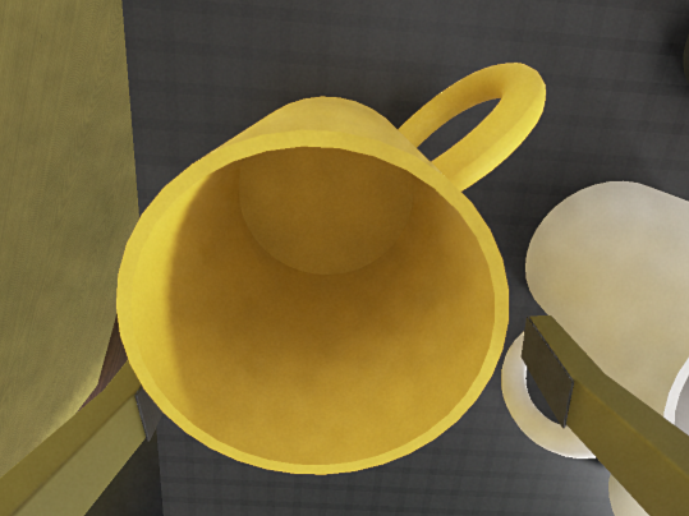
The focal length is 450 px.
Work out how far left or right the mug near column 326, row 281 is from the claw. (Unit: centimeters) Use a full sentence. Taken left-right from the claw, the mug near column 326, row 281 is located 1.0 centimeters left.
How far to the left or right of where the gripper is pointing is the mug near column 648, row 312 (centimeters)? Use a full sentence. The side-to-side move that centers the gripper on the mug near column 648, row 312 is 9.0 centimeters right.
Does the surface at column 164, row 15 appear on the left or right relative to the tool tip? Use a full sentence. Aligning the TCP with the surface at column 164, row 15 requires a shift to the left.
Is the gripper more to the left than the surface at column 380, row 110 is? yes
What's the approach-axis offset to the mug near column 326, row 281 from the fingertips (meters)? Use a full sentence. Looking down the gripper's axis, the fingertips are behind the mug near column 326, row 281 by 0.066 meters.
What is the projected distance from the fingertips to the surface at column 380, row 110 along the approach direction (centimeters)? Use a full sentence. The fingertips would come level with the surface at column 380, row 110 after a forward move of 8.1 centimeters.
